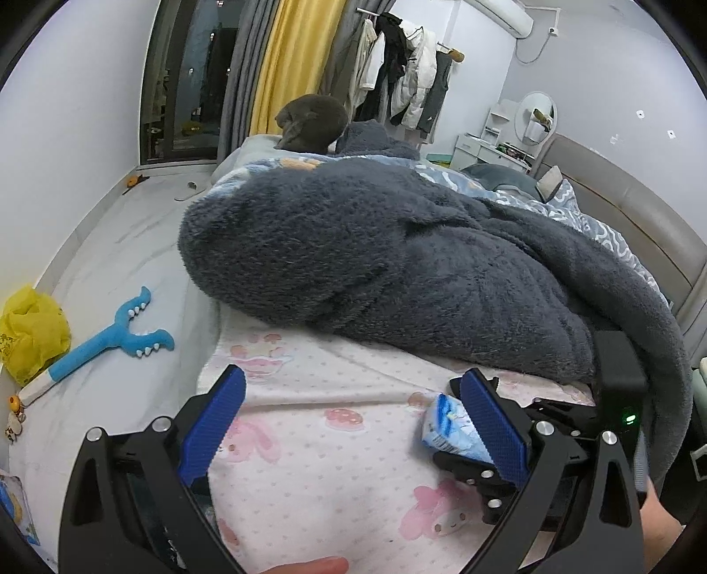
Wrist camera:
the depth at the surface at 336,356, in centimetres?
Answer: 22.8
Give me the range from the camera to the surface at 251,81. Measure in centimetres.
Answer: 120.2
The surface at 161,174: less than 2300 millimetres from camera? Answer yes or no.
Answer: Yes
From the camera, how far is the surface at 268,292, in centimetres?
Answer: 20.7
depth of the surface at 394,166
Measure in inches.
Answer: 14.4
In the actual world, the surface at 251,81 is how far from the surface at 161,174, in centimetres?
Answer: 95.4
